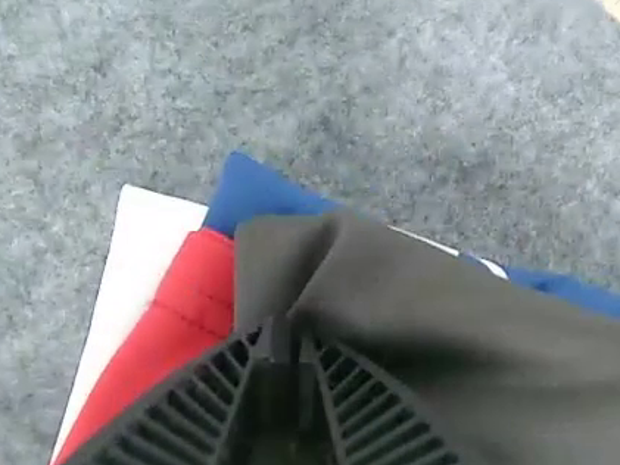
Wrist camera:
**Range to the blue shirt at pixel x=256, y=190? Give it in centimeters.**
15.7

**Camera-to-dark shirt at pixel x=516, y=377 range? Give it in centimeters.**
13.4

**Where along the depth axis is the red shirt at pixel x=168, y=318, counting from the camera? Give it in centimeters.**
13.4

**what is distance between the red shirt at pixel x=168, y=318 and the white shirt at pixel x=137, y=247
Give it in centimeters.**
5.0

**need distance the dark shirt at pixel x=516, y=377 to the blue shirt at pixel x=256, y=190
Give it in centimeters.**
7.1

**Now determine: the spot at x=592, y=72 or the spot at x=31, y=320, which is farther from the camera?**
spot at x=592, y=72

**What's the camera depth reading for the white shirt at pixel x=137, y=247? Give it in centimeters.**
17.9

